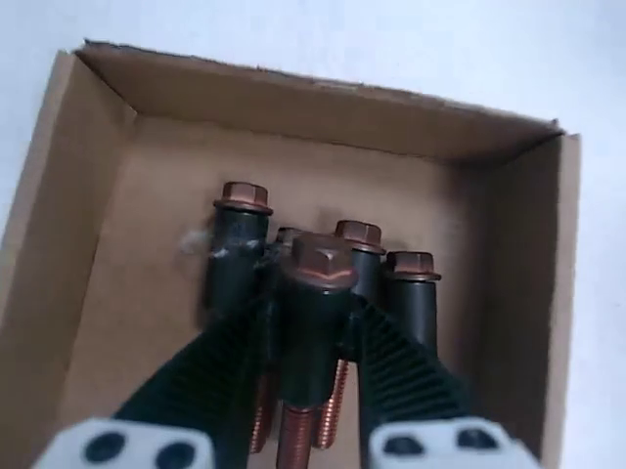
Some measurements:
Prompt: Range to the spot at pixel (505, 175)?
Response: 0.179 meters.

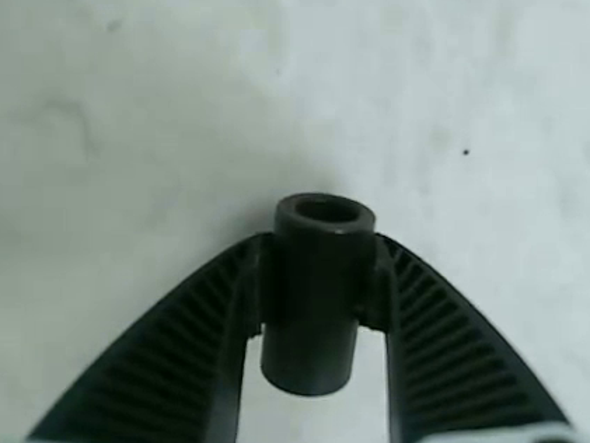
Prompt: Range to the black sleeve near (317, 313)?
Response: 0.121 meters.

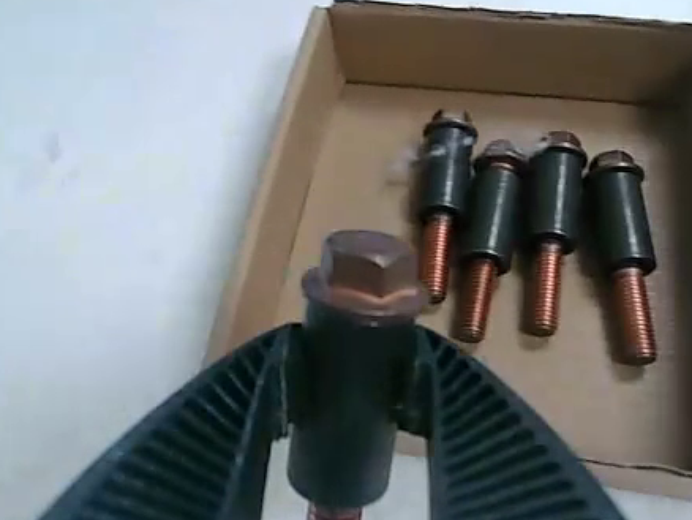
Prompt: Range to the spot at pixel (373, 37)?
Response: 0.287 meters.

